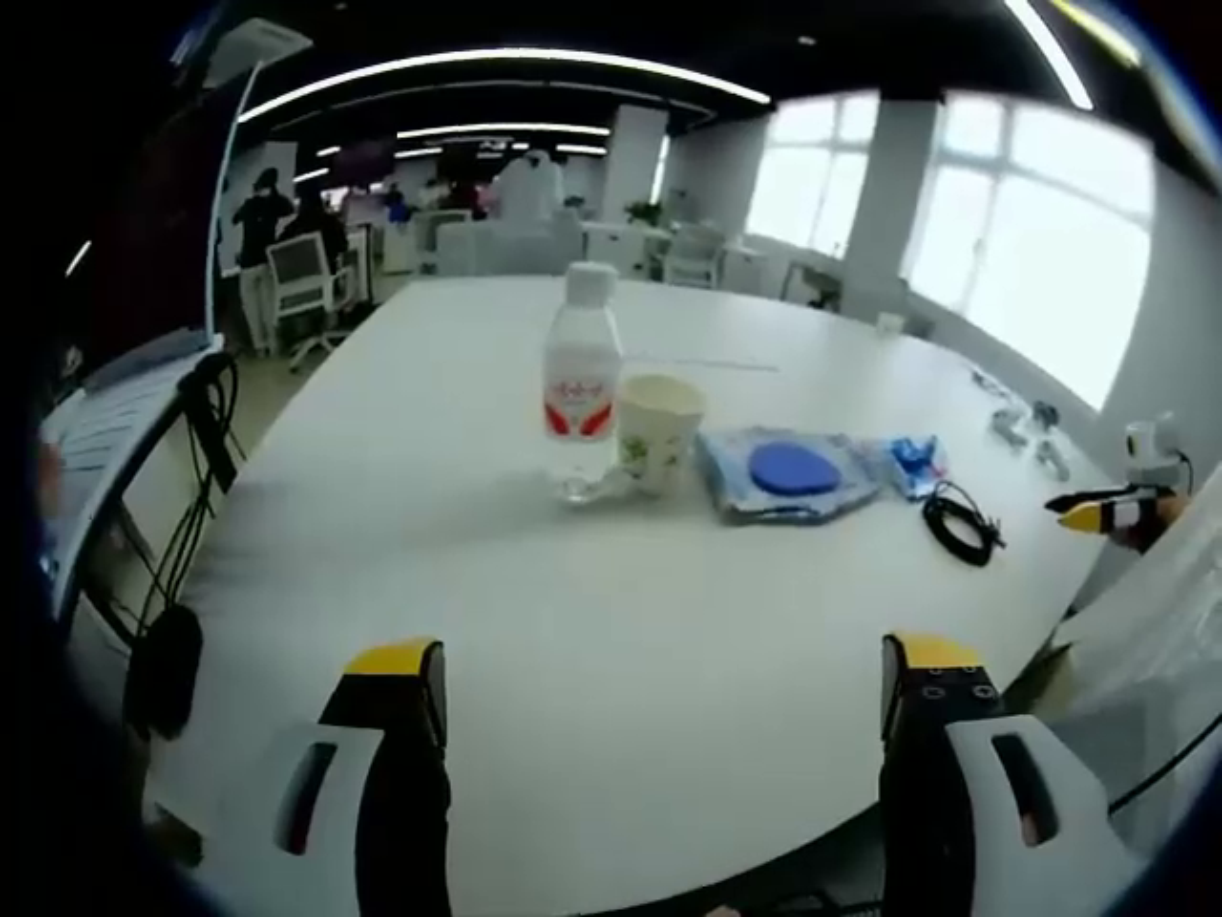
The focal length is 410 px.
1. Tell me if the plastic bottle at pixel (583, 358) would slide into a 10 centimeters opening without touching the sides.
Yes.
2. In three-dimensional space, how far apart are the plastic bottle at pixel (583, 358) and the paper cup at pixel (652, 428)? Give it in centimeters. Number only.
7.7
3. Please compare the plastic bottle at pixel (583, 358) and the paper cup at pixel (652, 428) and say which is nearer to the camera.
plastic bottle
